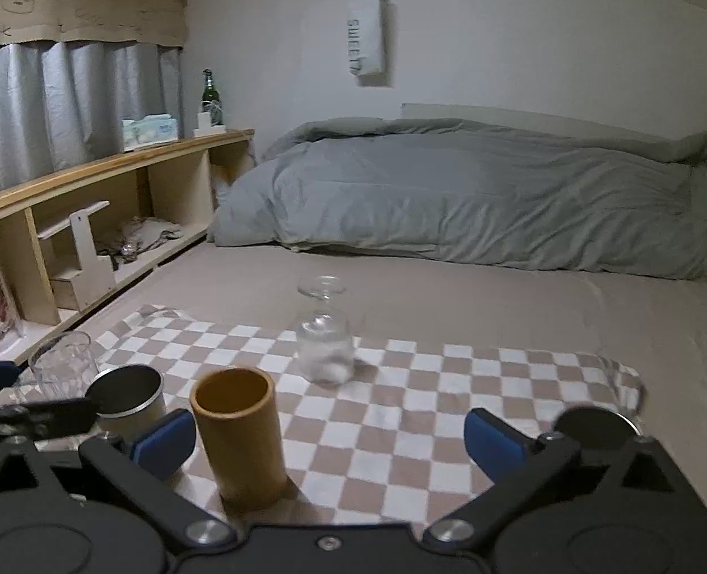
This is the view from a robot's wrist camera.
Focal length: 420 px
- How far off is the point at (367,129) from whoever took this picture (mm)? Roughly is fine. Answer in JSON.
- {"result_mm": 1319}
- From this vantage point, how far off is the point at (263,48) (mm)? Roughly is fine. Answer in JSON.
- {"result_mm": 1348}
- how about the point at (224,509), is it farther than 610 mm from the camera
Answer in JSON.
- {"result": false}
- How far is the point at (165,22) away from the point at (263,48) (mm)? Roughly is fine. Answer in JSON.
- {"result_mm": 409}
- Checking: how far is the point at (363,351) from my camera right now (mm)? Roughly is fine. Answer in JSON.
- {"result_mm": 572}
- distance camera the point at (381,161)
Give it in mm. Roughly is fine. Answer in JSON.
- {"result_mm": 1186}
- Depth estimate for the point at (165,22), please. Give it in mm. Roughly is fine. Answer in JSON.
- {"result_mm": 1232}
